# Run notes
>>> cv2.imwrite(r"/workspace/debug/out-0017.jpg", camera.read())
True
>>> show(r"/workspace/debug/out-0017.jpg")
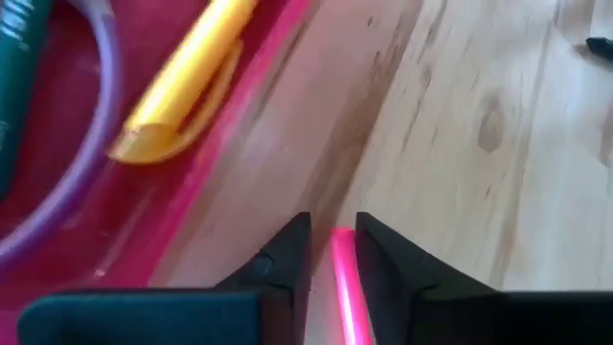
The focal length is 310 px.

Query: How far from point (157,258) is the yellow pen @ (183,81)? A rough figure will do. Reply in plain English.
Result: 6 centimeters or so.
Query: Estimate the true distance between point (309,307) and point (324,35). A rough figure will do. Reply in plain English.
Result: Close to 12 centimeters.
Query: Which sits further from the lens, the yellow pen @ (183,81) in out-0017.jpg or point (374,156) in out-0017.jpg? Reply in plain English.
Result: Point (374,156) in out-0017.jpg is farther.
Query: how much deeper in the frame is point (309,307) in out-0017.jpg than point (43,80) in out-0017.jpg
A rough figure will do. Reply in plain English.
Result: 3 centimeters farther.
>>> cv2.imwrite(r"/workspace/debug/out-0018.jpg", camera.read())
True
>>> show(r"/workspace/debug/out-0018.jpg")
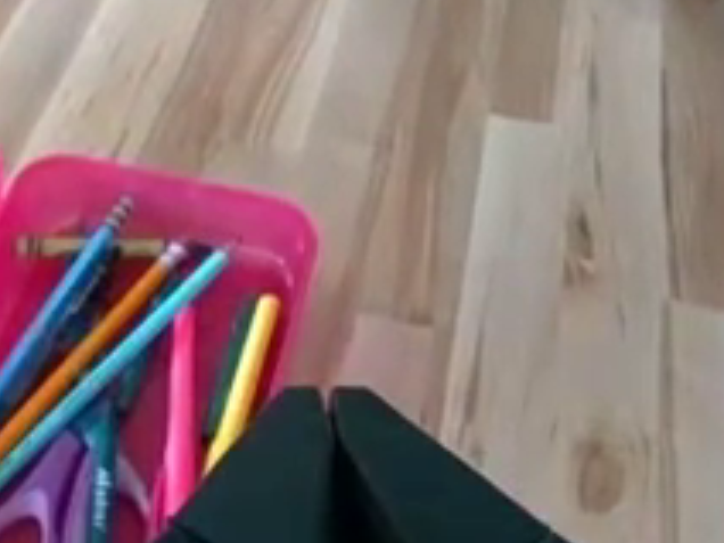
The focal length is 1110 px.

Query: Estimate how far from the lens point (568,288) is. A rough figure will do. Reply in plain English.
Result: Depth: 53 centimeters.
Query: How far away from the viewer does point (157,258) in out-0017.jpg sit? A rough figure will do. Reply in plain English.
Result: Estimated at 10 centimeters.
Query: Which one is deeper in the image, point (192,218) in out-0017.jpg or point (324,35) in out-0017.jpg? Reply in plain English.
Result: Looks like point (324,35) in out-0017.jpg.
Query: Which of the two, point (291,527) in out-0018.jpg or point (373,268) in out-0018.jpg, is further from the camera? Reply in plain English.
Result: Point (373,268) in out-0018.jpg.
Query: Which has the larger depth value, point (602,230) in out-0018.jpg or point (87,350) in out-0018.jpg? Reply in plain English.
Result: Point (602,230) in out-0018.jpg sits farther back.
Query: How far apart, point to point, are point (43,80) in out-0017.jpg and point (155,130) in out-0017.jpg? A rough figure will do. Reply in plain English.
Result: I'd say 4 centimeters.
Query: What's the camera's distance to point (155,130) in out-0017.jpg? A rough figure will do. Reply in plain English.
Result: Depth: 9 centimeters.
